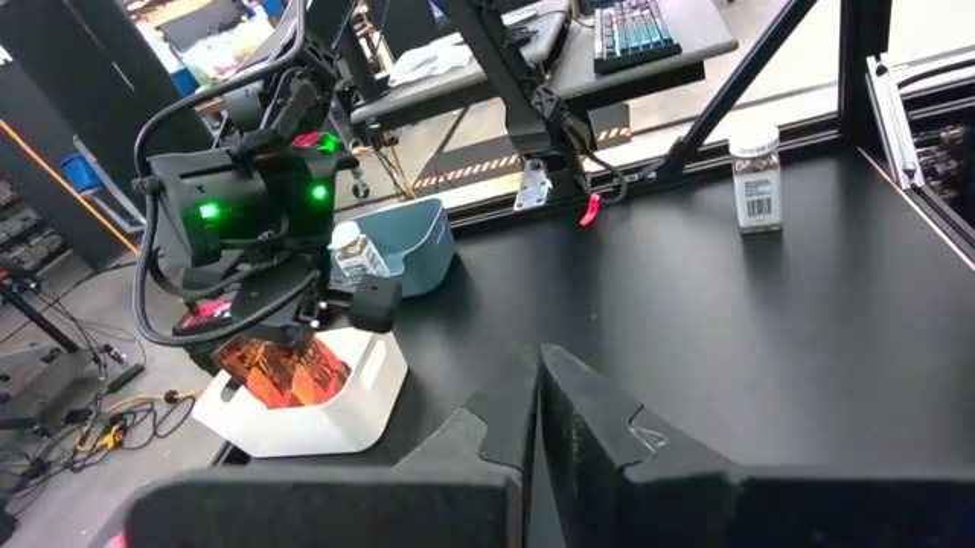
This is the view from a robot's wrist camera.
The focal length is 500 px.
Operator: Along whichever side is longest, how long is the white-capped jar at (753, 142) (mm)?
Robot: Approx. 112 mm.
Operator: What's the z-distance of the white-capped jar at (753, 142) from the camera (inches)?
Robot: Approx. 19 in.
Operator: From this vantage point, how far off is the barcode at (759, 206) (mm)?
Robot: Approx. 520 mm.
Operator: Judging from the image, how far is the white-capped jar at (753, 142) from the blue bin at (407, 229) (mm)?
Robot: Approx. 479 mm.
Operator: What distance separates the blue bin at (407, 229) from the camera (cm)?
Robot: Approx. 76 cm.
